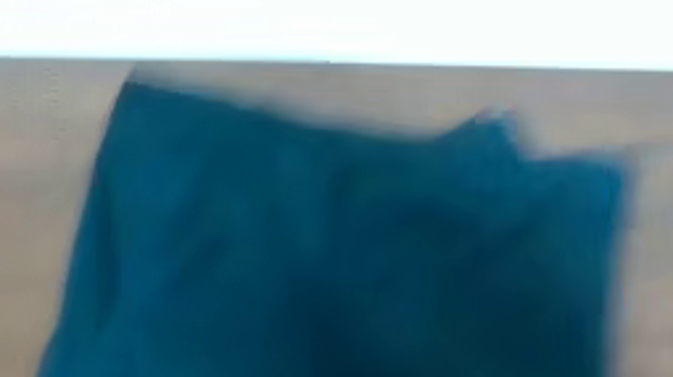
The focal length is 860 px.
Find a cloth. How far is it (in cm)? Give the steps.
Pixel: (325, 357)
Opposite edges: (75, 251), (603, 369)
Span in the image = sqrt((603 - 75)^2 + (369 - 251)^2) = 541 px
Physical span ≈ 27.9 cm
Depth = focal length * physical span / span in the image = 860 * 27.9 / 541 = 44.4 cm
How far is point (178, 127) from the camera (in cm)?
44.9
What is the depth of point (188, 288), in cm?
45.1
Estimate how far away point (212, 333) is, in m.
0.44
